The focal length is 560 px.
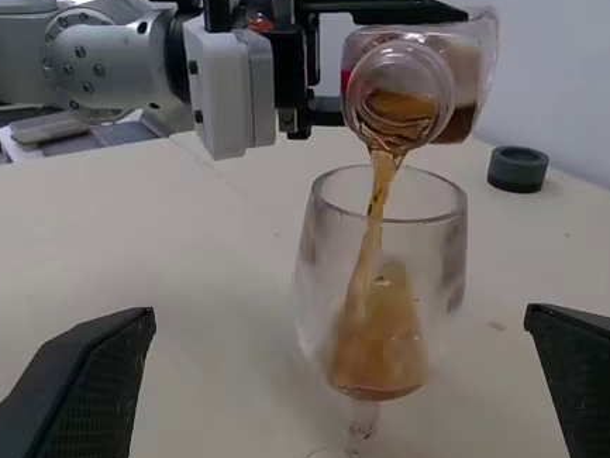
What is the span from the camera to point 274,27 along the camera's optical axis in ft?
0.799

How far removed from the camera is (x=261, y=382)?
359 millimetres

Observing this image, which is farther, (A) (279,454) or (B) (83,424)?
(A) (279,454)

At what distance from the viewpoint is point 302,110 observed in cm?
25.4

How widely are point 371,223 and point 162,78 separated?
0.143 metres

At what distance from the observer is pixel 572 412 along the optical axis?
88 millimetres

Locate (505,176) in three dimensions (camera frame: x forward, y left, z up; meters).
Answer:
(0.651, -0.227, 0.059)

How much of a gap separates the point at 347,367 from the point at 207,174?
0.505m

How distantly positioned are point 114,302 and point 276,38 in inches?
10.74

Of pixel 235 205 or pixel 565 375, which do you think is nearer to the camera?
pixel 565 375

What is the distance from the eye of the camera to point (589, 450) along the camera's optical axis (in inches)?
3.26

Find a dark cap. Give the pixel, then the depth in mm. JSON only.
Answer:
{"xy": [519, 166], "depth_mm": 639}

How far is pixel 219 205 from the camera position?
1.987 feet

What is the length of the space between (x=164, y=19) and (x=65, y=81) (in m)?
0.059

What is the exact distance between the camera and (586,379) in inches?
3.34

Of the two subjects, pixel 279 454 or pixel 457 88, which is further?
pixel 279 454

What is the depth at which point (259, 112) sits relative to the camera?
243 millimetres

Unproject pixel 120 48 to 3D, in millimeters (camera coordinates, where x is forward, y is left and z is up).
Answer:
(269, 89, 86)
